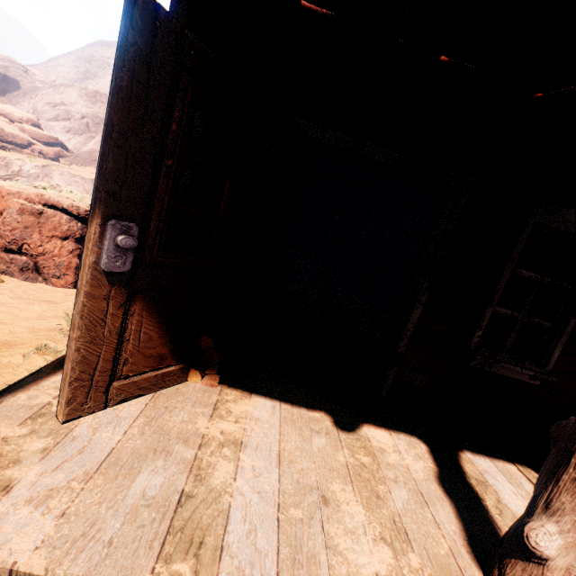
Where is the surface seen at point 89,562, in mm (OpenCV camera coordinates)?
(-756, 1044, 1097)

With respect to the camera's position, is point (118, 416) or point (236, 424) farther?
point (236, 424)

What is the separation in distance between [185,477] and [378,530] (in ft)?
3.59

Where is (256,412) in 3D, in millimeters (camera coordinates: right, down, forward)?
(-242, 970, 2242)

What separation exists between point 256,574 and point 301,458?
29.5 inches

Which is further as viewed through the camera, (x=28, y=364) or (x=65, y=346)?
(x=65, y=346)

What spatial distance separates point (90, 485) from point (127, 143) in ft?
5.37

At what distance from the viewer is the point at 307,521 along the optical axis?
5.02ft

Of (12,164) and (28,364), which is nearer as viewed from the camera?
(28,364)

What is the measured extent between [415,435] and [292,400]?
45.7 inches

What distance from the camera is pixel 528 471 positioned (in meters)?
2.61

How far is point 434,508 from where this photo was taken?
6.10ft

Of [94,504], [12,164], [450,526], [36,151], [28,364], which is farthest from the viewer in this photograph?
[36,151]

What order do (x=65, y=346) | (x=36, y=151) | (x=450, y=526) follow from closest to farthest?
(x=450, y=526), (x=65, y=346), (x=36, y=151)

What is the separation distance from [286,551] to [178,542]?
501 millimetres

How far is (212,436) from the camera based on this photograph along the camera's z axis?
186 centimetres

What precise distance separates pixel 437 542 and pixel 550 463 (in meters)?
0.77

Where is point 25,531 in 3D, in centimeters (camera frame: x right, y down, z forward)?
(-102, 95, 112)

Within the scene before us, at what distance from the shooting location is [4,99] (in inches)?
1908

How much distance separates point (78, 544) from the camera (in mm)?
1136

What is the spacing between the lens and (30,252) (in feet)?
16.4

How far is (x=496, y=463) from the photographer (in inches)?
102

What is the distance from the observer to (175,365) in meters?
2.20
